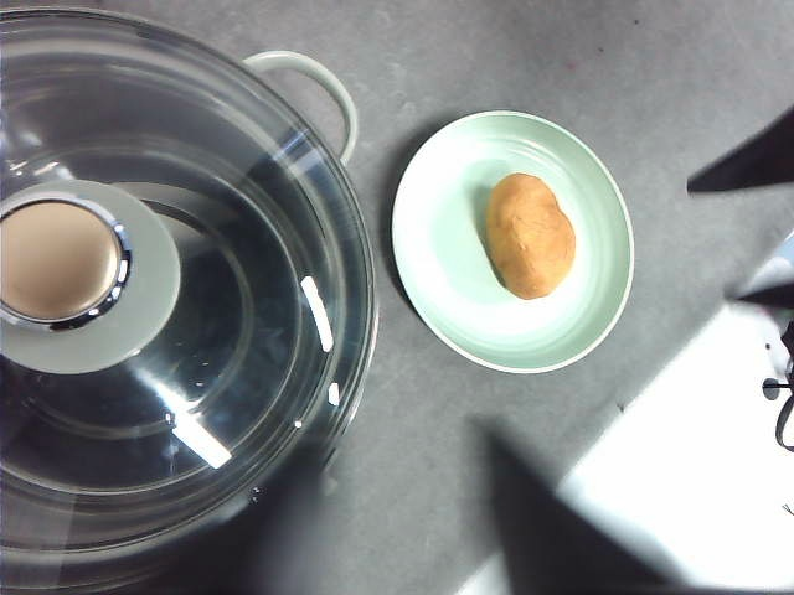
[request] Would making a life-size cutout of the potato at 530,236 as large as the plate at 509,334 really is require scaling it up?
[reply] Yes.
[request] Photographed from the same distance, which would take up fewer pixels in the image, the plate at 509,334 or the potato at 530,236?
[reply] The potato.
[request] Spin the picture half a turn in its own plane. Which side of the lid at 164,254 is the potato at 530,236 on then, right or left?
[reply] Left.
